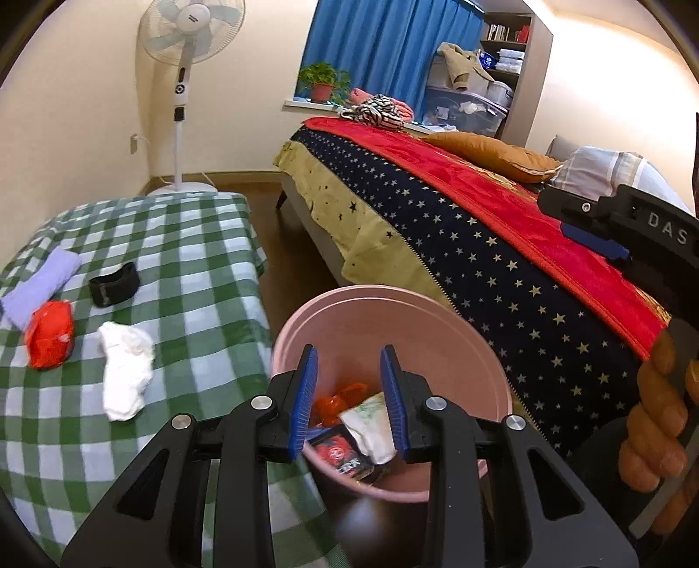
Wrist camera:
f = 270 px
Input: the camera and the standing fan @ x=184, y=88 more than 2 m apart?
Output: nope
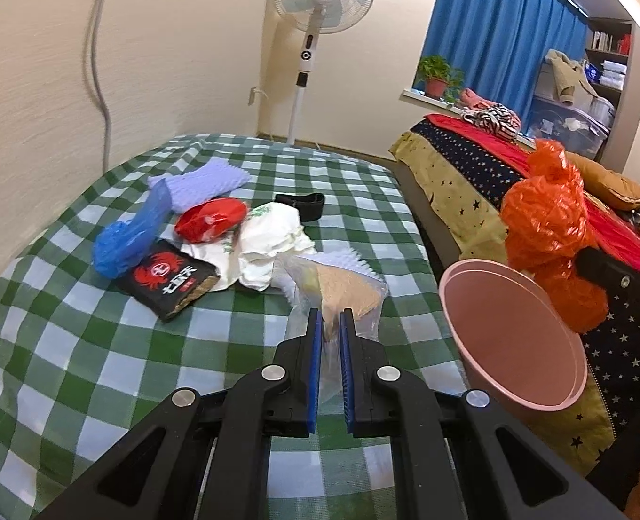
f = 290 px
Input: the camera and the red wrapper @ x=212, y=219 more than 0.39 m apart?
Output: nope
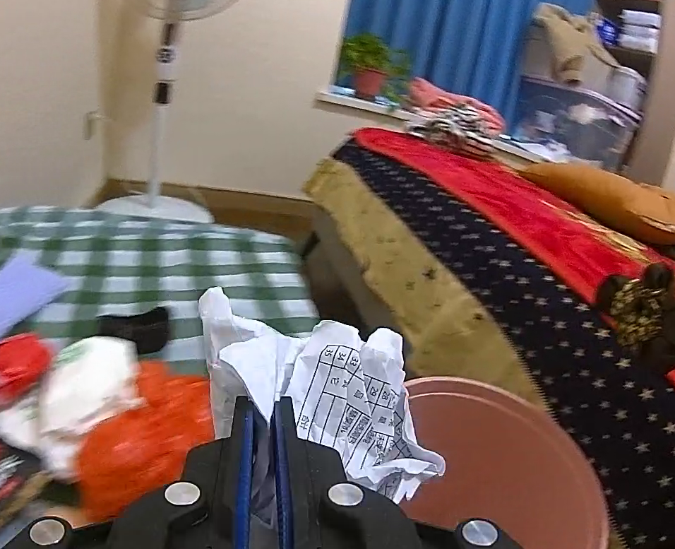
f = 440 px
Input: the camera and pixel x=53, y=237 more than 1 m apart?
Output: nope
